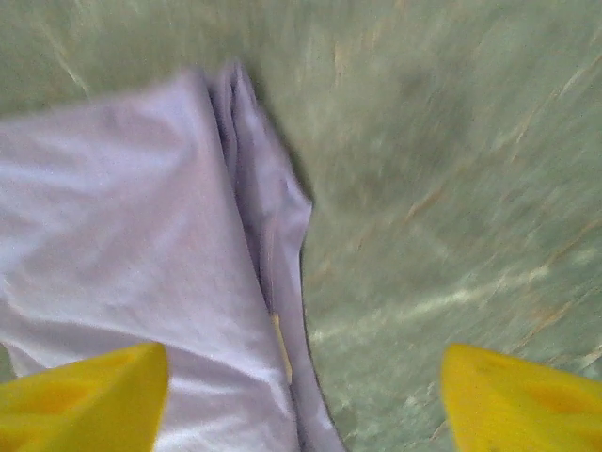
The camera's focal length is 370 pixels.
Operator: How far do I shift left or right to line up with the grey fabric seen at (155, 207)?
(1) right: 7.4 centimetres (2) left: 7.4 centimetres
Robot: (2)
Operator: How far forward, along the gripper's axis, is the grey fabric seen at (155, 207) from the tips of the jaws?
(1) 5.2 centimetres (2) 9.8 centimetres
Robot: (2)
